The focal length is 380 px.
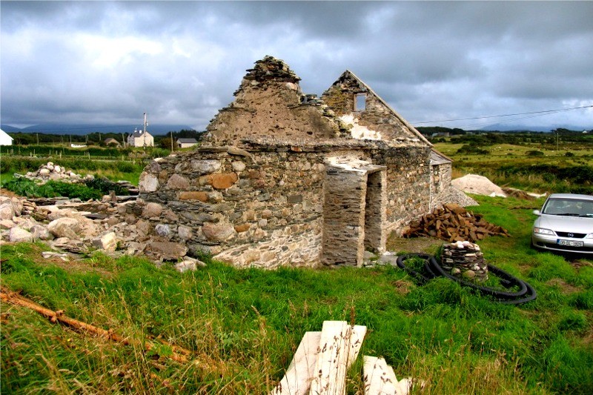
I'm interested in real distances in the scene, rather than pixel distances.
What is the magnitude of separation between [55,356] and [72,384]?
0.29 meters

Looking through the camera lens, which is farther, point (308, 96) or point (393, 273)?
point (308, 96)

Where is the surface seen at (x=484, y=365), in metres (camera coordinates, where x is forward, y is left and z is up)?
(3.76, -1.87, -1.67)

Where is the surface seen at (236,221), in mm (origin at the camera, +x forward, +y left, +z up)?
(6805, 1089, -441)

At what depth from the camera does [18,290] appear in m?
4.00

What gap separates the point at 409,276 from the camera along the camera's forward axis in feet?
25.7

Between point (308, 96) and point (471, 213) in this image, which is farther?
point (471, 213)

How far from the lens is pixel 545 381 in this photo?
414 centimetres

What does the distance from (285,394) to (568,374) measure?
130 inches

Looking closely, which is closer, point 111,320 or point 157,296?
point 111,320

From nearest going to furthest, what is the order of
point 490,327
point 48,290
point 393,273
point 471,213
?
point 48,290
point 490,327
point 393,273
point 471,213

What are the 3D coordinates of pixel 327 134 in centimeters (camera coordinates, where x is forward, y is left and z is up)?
(1055, -86, 176)

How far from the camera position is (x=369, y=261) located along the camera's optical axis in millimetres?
10242

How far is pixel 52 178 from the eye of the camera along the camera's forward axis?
20406mm

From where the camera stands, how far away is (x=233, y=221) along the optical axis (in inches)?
265

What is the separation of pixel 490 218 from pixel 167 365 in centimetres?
1554

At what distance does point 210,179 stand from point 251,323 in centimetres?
280

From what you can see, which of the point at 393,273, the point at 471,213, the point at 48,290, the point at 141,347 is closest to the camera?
the point at 141,347

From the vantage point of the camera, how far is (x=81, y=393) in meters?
2.91

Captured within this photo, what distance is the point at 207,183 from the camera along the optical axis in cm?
636

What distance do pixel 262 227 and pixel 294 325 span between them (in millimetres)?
3087

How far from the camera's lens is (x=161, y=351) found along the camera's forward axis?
3385 mm

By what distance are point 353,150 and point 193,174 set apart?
531cm
